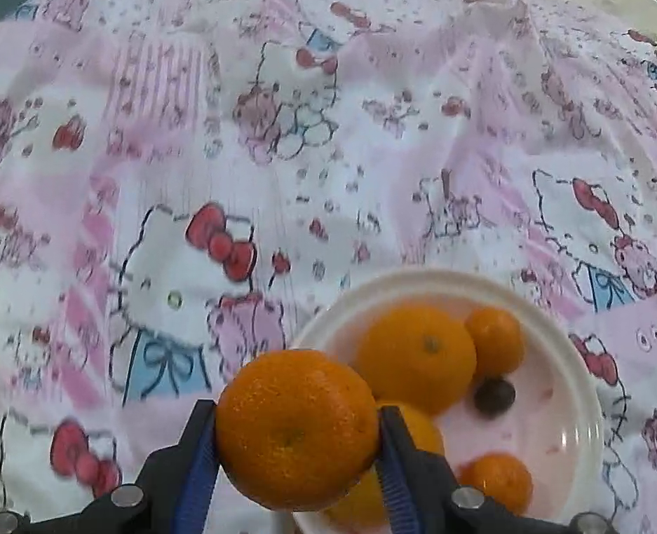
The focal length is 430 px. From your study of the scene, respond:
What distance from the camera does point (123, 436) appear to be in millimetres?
193

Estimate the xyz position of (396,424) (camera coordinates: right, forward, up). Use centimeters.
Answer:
(1.8, 10.6, -4.0)

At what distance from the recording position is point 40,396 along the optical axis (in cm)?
18.2

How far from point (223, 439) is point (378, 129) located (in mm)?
290

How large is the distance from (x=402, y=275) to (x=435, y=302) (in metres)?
0.027

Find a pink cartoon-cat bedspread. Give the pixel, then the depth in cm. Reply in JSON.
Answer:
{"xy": [222, 136], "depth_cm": 33.0}

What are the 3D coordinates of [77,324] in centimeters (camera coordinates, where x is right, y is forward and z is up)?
(-14.2, 21.4, -3.0)

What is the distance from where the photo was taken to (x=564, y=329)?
10.63 inches

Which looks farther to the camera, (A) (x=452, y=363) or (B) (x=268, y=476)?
(A) (x=452, y=363)

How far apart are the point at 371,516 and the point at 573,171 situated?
348 millimetres

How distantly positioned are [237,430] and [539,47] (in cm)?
49.5

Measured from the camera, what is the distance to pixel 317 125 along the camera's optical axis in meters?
0.338

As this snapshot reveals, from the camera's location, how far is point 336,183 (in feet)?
0.960

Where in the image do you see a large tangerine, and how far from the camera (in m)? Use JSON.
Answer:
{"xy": [296, 428], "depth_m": 0.096}

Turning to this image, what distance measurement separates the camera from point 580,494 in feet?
0.636

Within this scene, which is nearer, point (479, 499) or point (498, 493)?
point (479, 499)

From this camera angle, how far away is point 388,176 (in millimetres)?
305

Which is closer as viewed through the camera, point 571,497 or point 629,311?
point 571,497

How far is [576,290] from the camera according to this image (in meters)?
0.288

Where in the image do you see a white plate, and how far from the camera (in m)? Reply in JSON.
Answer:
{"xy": [583, 417], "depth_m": 0.224}
